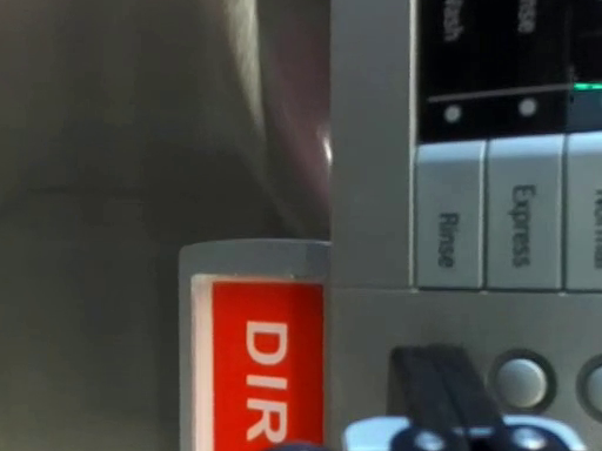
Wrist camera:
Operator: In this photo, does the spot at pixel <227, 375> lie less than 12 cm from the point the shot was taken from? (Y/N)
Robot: N
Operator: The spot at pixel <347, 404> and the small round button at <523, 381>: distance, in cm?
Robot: 4.3 cm
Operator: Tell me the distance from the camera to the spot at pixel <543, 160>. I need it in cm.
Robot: 17.4 cm
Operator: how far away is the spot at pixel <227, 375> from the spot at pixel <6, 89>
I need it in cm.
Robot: 15.8 cm
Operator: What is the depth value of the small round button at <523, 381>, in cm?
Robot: 17.3 cm
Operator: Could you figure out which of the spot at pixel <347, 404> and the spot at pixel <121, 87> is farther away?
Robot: the spot at pixel <121, 87>
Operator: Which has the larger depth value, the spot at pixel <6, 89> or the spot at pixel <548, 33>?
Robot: the spot at pixel <6, 89>
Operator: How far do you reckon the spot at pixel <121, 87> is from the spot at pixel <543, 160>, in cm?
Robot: 15.7 cm
